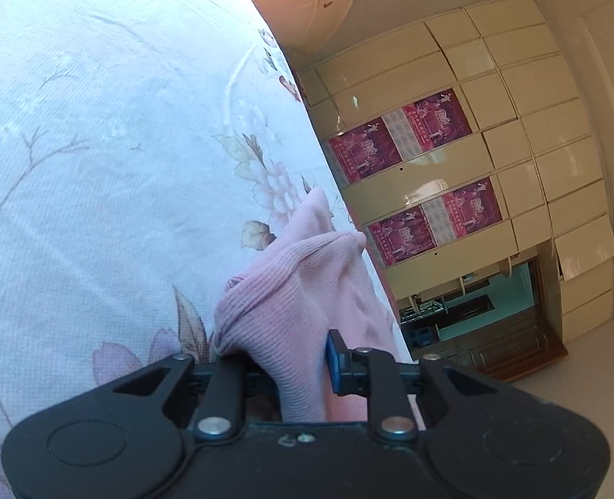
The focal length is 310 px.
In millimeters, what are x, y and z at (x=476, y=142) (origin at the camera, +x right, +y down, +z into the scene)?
(1327, -855, 2087)

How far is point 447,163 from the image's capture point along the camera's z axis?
7.259 ft

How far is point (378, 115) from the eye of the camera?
7.236 ft

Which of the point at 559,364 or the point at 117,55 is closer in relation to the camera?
the point at 117,55

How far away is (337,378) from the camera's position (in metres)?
0.104

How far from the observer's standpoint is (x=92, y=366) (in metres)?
0.065

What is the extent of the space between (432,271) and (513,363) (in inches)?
57.23

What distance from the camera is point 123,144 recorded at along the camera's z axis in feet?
0.339

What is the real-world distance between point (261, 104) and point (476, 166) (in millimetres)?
2401

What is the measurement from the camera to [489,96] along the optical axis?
1.921 metres

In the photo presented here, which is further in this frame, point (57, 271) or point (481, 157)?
point (481, 157)

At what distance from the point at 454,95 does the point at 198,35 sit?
2.410 m

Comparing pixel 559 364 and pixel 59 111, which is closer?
pixel 59 111

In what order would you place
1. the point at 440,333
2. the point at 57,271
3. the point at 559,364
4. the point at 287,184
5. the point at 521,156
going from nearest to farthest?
1. the point at 57,271
2. the point at 287,184
3. the point at 521,156
4. the point at 559,364
5. the point at 440,333

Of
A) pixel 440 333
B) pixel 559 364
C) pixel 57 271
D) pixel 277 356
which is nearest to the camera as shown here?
pixel 57 271

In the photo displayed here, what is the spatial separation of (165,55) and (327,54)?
237.1cm

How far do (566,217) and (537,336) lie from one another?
140.9 cm

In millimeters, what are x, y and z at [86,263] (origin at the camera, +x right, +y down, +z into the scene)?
(-65, 3, 75)

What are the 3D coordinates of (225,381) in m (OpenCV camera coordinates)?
(-0.023, 0.037, 0.080)

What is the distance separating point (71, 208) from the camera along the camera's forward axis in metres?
0.075

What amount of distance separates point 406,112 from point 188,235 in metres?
2.419

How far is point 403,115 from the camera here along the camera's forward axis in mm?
2162

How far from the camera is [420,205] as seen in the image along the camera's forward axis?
2.379 m
